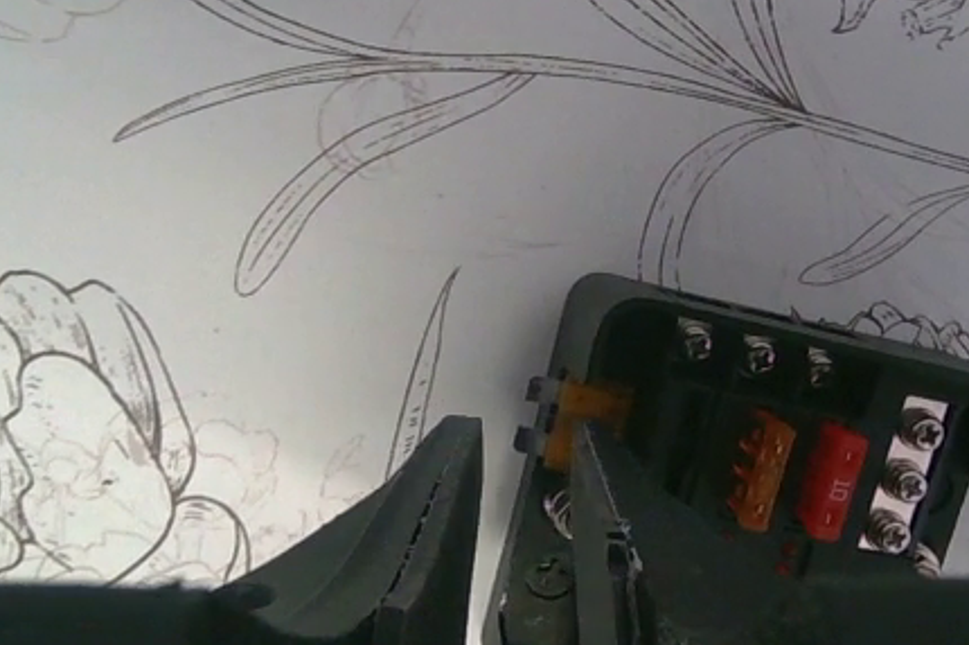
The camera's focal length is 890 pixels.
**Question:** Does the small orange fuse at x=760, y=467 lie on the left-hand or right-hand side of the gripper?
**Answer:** right

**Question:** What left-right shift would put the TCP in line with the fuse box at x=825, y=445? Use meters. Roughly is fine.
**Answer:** 0.06 metres to the right

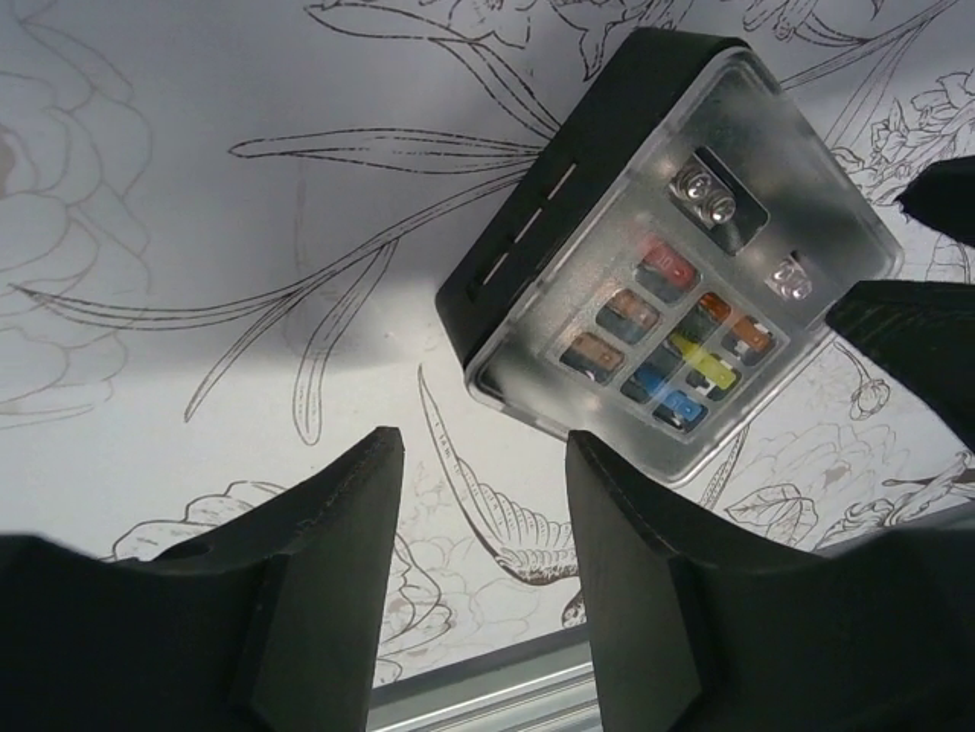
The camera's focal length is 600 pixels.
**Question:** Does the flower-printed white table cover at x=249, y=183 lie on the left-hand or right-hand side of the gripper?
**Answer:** left

